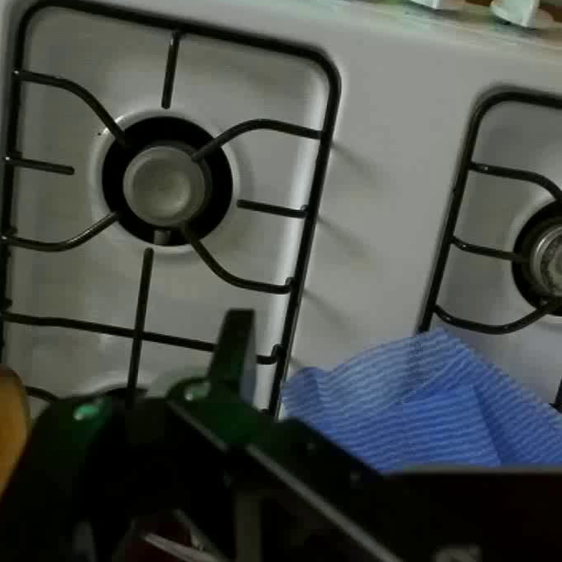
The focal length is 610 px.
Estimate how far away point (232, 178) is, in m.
0.474
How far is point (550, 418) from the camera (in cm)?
46.8
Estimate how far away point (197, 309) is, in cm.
49.6
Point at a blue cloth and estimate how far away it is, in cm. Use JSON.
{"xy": [416, 405], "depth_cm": 46.7}
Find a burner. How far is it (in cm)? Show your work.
Position in the image: (166, 190)
Endpoints: (102, 181), (232, 181)
Size in pixels = 232 - 102 = 130 px
Physical size: about 10.0 cm
Distance = focal length * physical size / size in pixels = 610 * 10.0 / 130 = 46.9 cm
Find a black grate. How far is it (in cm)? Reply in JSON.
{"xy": [184, 29], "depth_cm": 43.2}
